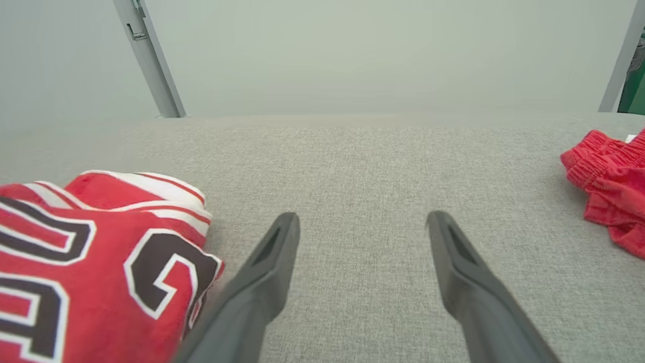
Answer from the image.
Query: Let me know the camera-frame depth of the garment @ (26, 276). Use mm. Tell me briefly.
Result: Approximately 115mm.
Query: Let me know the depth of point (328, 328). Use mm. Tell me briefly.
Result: Approximately 177mm.
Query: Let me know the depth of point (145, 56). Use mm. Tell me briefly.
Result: Approximately 752mm.
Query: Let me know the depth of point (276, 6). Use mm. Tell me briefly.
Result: Approximately 636mm.
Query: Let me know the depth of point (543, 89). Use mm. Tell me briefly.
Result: Approximately 612mm.
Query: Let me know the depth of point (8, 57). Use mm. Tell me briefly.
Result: Approximately 806mm.
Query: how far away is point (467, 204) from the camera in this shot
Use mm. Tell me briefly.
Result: That's 240mm.
